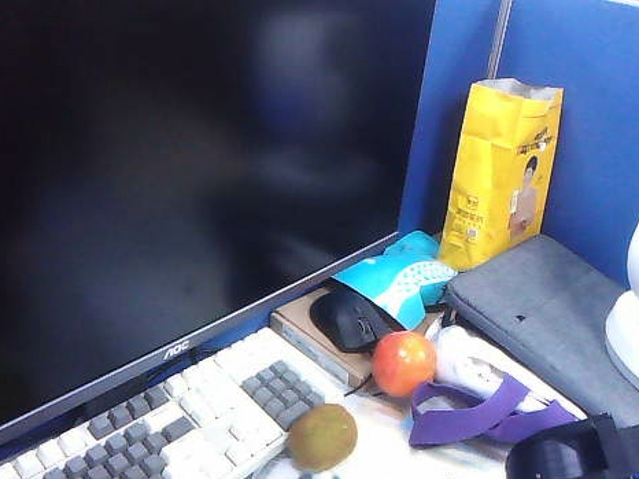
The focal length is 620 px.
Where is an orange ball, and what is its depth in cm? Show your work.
Location: (403, 360)
Edges: (404, 331), (404, 395)
Apparent size = 395 - 331 = 64 px
Actual size ~ 7.3 cm
Depth = focal length * actual size / apparent size = 620 * 7.3 / 64 = 70.7 cm
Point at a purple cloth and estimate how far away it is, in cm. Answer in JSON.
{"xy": [492, 416], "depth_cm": 65.1}
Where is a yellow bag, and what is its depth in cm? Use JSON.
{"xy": [513, 117], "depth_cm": 83.8}
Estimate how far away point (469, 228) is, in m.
0.921
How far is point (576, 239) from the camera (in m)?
0.969
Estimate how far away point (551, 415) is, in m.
0.665
